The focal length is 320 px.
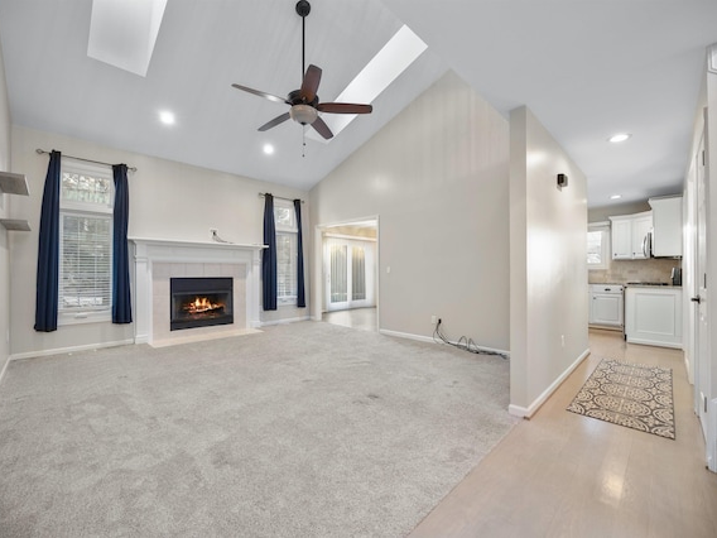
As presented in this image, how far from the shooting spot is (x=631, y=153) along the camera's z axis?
357 centimetres

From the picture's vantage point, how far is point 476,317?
4629 mm

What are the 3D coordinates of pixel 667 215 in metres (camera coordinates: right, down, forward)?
(4.62, -0.81, 4.99)

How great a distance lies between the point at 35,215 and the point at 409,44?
5.54m

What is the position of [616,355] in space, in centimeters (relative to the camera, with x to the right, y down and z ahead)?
(341, 115, 439)

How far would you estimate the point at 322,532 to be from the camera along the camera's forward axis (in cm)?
138

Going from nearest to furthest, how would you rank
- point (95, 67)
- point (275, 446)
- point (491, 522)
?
point (491, 522) → point (275, 446) → point (95, 67)

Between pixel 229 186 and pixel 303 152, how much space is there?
1576mm

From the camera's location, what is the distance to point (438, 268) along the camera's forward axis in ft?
16.5

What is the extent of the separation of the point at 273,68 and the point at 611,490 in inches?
198

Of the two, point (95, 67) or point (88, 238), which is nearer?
point (95, 67)

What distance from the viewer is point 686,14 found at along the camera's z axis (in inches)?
67.1

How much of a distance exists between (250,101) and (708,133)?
4.67 meters

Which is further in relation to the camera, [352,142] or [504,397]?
[352,142]

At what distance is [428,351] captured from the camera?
14.7 ft

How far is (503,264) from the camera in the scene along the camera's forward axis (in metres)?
4.36

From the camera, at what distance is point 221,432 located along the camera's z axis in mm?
2227

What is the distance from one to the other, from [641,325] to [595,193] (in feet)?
6.99

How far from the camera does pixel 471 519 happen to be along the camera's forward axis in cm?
150

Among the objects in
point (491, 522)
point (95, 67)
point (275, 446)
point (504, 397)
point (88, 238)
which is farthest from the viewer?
point (88, 238)

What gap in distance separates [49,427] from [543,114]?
4.46 metres

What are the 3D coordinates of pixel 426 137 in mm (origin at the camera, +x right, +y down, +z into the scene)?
(1063, -2098, 5170)
